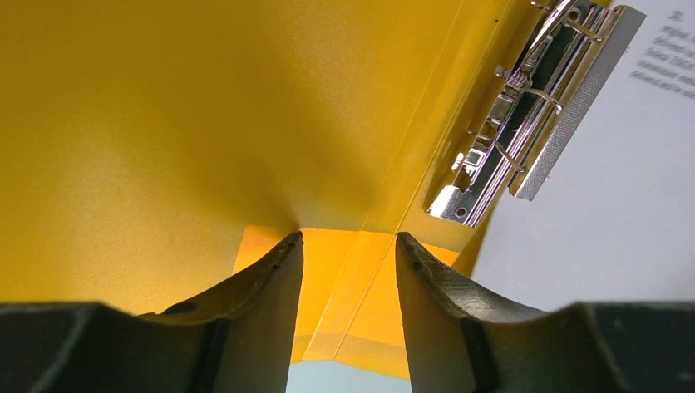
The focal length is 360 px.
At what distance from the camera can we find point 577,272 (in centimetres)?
19.5

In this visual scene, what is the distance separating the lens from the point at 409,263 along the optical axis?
11.4 cm

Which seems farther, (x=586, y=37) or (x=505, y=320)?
(x=586, y=37)

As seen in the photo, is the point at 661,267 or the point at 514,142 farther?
the point at 661,267

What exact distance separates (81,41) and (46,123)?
1.28 inches

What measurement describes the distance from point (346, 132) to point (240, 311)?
0.08m

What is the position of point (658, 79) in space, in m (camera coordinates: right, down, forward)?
(0.127, -0.048, 0.143)

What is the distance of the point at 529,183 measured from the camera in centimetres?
15.0

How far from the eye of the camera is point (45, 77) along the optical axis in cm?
11.5

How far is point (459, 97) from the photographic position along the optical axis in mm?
134

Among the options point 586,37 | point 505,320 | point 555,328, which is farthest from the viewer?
point 586,37

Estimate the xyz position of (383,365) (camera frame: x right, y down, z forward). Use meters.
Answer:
(0.021, 0.101, 0.211)

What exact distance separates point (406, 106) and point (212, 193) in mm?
83

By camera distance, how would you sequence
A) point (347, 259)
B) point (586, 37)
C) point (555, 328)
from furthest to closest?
point (347, 259) > point (586, 37) > point (555, 328)

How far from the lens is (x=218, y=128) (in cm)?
13.1

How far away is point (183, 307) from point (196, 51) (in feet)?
0.28

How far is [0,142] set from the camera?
12.3 centimetres

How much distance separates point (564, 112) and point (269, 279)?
124 mm

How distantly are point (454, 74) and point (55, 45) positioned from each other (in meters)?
0.13

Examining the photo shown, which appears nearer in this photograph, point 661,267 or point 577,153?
point 577,153

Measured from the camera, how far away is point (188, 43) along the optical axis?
11.6 centimetres

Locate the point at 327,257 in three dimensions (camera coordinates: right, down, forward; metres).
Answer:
(-0.009, 0.028, 0.163)

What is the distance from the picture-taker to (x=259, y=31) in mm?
117
